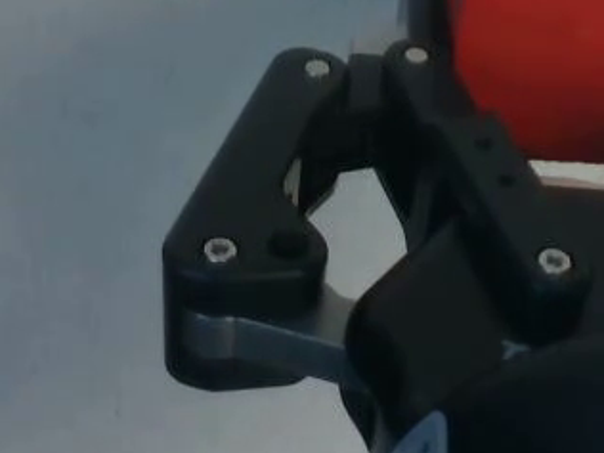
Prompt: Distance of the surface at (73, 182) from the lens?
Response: About 0.381 m.

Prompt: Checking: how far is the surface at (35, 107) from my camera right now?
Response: About 0.364 m.

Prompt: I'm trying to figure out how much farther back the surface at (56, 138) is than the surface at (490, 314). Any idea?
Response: About 0.232 m.

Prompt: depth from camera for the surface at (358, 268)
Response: About 0.397 m.

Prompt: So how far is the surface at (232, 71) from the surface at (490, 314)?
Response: About 0.225 m.

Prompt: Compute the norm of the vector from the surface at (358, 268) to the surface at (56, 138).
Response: About 0.107 m.

